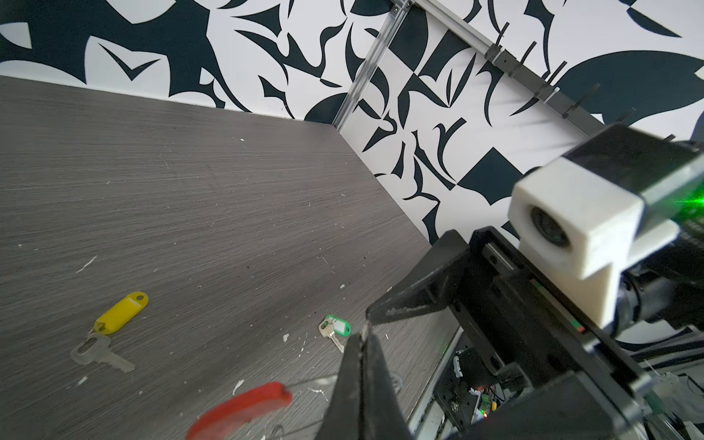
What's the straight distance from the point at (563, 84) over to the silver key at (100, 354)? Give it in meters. 0.882 metres
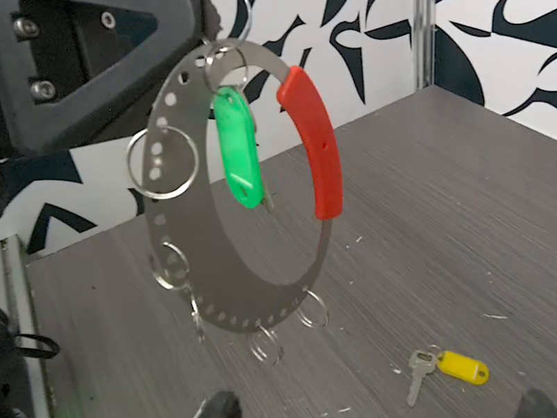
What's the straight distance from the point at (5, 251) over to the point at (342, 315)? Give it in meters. 0.454 metres
